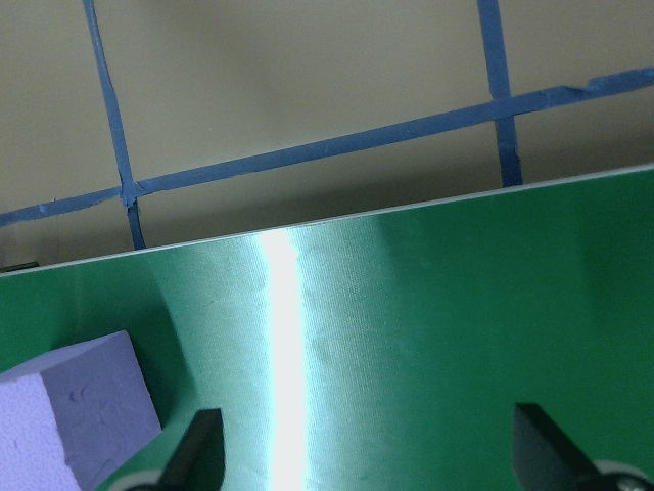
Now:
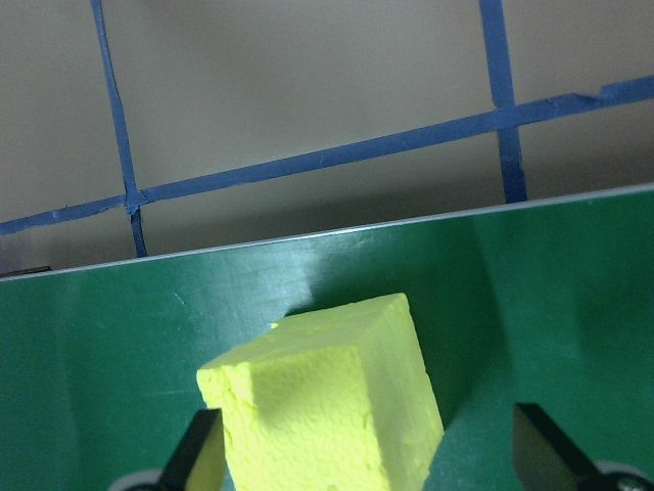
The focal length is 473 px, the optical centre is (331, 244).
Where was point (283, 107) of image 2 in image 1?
[286, 99]
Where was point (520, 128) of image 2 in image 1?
[516, 118]
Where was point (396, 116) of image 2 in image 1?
[398, 106]
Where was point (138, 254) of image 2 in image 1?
[136, 246]
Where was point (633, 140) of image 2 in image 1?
[617, 128]
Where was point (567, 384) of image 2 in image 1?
[574, 347]
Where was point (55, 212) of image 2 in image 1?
[43, 206]
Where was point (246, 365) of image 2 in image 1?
moved
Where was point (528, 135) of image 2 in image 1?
[524, 124]
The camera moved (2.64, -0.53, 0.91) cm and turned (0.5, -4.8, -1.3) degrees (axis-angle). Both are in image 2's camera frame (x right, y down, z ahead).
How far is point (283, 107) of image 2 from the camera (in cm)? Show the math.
In image 1: (286, 99)
Lens distortion: small
With the camera's turn undone = (286, 99) rotated by (-0.5, 4.8, 1.3) degrees = (329, 104)
Parallax in x = 329 − 283 = 46 px
Pixels from centre = 329 − 331 = -2 px
Depth = (focal length × move right − pixels from centre × move ahead) ÷ parallax = (473 × 2.64 − (-2) × 0.91) ÷ 46 = (1248.72 − (-1.82)) ÷ 46 = 1250.54 ÷ 46 = 27.2 cm
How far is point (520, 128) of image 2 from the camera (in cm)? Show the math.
In image 1: (516, 118)
Lens distortion: small
With the camera's turn undone = (516, 118) rotated by (-0.5, 4.8, 1.3) degrees = (566, 123)
Parallax in x = 566 − 520 = 46 px
Pixels from centre = 566 − 331 = 235 px
Depth = (focal length × move right − pixels from centre × move ahead) ÷ parallax = (473 × 2.64 − 235 × 0.91) ÷ 46 = (1248.72 − 213.85) ÷ 46 = 1034.87 ÷ 46 = 22.5 cm
